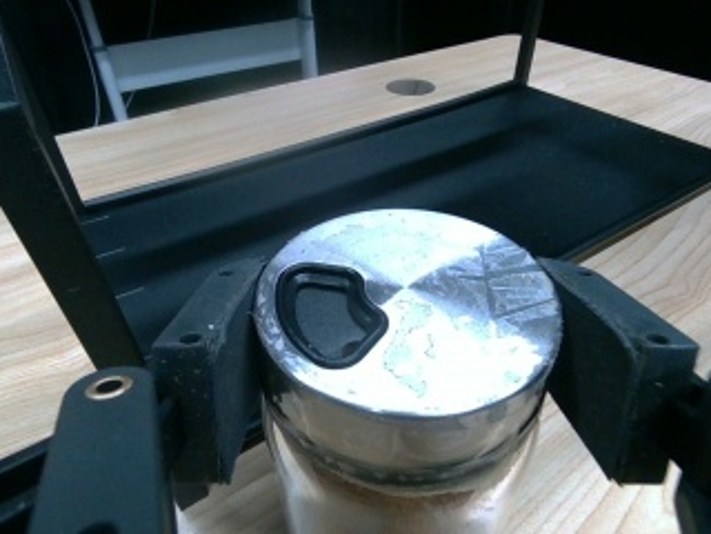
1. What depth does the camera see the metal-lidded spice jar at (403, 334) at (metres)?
It's about 0.069 m away.
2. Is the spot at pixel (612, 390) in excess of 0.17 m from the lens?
no
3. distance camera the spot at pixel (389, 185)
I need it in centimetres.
It's 27.9 cm away.
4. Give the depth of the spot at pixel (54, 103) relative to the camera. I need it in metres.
Somewhere near 1.793 m.
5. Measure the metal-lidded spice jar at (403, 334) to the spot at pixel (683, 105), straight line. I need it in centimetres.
Estimated: 47.8 cm.
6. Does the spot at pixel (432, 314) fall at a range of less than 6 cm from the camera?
no
